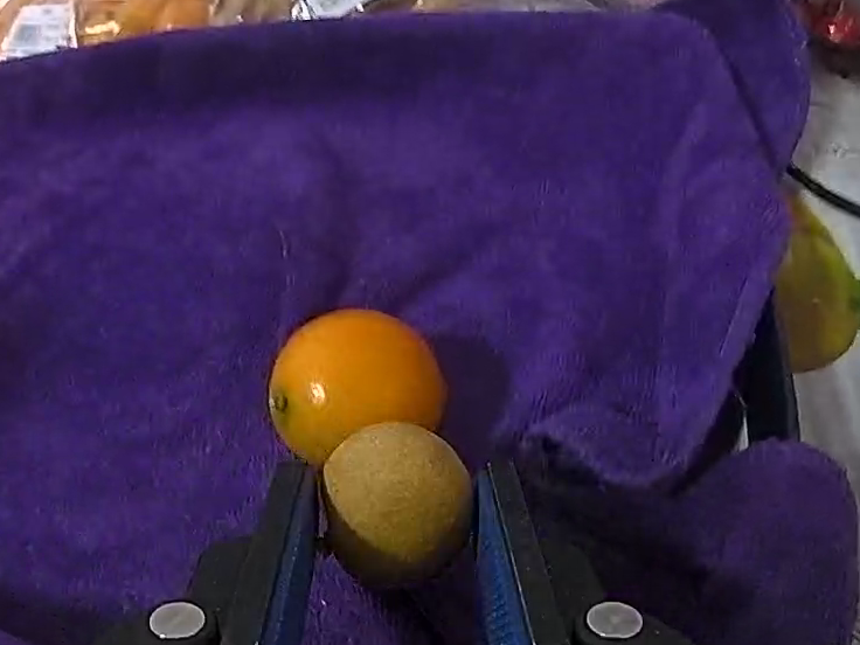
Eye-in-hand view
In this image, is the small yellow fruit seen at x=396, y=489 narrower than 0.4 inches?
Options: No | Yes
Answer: No
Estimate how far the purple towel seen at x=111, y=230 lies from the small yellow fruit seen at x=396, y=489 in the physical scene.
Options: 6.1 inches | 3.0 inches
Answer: 6.1 inches
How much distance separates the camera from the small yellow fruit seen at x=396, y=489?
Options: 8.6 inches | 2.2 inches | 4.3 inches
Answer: 4.3 inches
